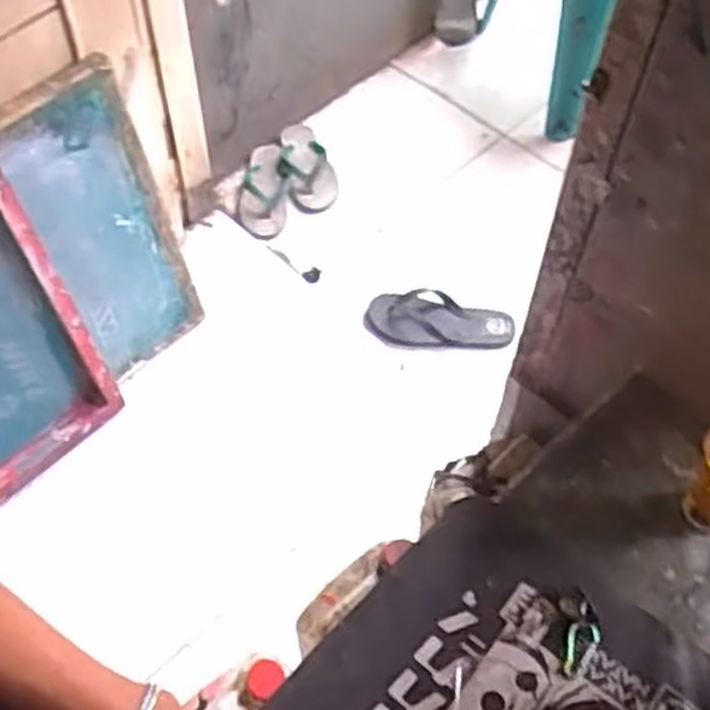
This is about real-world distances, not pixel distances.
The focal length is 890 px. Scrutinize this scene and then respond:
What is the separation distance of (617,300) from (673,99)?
0.930 ft

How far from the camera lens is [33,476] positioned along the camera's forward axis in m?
1.573

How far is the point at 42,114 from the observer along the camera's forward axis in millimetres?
1298

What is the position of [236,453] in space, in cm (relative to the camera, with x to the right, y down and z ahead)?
(-23.2, 18.7, 171.4)

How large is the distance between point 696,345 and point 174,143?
42.26 inches

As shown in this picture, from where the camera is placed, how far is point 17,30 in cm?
120.9

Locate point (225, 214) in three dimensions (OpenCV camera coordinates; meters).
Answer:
(-0.285, -0.308, 1.917)

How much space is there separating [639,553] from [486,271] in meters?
1.035

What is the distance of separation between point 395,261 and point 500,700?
122.0 cm

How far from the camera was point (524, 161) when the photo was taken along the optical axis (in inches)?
79.49

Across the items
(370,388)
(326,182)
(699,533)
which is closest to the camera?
(699,533)

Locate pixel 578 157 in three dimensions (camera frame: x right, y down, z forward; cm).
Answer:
(21.7, -19.5, 89.3)

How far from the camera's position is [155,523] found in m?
1.617

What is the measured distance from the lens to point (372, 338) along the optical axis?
1.788 m

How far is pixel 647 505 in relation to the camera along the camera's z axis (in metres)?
0.866

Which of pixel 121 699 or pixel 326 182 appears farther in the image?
pixel 326 182

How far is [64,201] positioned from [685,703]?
1.101 m

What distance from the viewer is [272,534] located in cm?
164.4

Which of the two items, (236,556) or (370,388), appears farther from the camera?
(370,388)

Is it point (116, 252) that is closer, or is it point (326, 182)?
point (116, 252)

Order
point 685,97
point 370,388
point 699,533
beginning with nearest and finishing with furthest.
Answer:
point 685,97, point 699,533, point 370,388

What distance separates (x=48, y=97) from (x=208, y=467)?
2.438ft

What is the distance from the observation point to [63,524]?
5.163 ft
